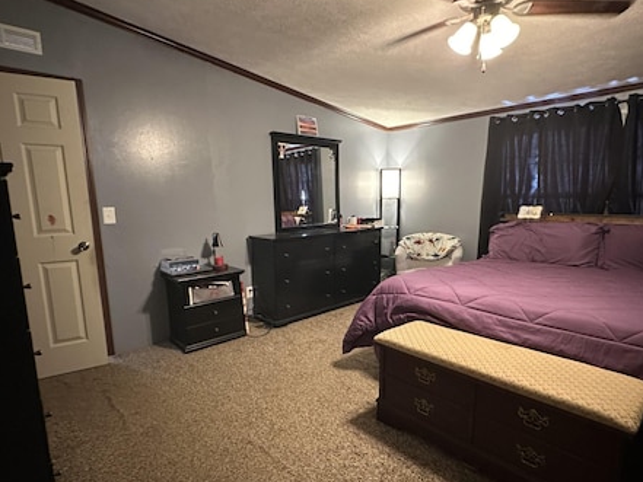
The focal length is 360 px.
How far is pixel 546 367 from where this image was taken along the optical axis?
4.73ft

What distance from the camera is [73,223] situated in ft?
8.80

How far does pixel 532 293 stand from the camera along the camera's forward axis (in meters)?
2.02

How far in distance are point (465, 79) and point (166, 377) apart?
3386mm

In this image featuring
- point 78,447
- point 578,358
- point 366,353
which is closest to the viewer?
point 578,358

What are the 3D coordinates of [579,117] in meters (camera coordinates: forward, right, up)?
(3.35, 2.42, 1.15)

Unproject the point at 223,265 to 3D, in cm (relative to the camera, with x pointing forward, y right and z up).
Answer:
(327, -86, -23)

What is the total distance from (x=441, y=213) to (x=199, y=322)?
10.3 feet

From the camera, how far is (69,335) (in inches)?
106

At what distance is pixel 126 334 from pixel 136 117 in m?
1.73

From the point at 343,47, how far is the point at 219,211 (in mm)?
1759

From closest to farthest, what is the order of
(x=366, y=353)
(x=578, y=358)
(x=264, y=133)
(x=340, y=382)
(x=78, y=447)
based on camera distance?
(x=578, y=358) < (x=78, y=447) < (x=340, y=382) < (x=366, y=353) < (x=264, y=133)

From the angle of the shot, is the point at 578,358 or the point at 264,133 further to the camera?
the point at 264,133

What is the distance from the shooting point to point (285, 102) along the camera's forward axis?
383cm

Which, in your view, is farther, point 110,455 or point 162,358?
point 162,358

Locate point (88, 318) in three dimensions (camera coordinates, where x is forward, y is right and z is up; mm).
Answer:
(2763, -1735, -588)

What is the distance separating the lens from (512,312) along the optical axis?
1806 mm

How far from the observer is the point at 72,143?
265 centimetres

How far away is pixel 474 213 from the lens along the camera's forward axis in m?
4.23

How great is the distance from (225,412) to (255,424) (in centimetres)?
23

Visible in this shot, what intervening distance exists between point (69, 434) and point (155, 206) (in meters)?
1.74

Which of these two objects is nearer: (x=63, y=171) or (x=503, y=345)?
(x=503, y=345)

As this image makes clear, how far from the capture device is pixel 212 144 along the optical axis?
3371 mm
